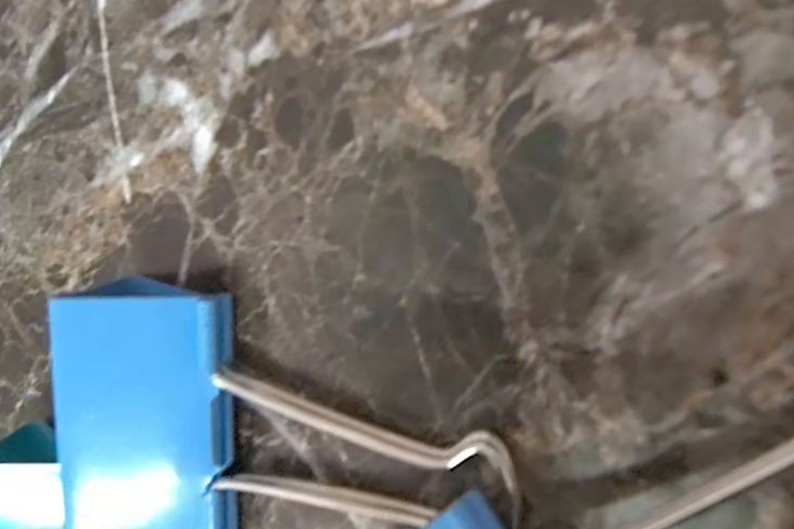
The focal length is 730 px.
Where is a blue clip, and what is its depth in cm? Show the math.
Location: (138, 339)
Endpoints: (56, 421), (232, 416)
Size in pixels = √((232 - 56)² + (421 - 416)²) = 176 px
Actual size ≈ 3.4 cm
Distance = focal length × actual size / size in pixels = 730 × 3.4 / 176 = 14.1 cm
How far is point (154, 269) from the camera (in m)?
0.16
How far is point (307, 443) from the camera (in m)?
0.14
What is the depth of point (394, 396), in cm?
12.9
